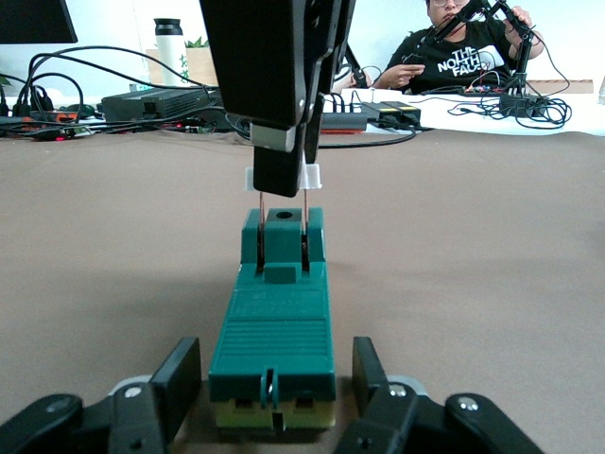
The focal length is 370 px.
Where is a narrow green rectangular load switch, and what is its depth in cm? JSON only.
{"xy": [271, 378], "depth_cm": 12.5}
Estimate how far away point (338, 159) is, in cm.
47.6
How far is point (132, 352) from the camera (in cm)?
17.2
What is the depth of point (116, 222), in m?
0.306
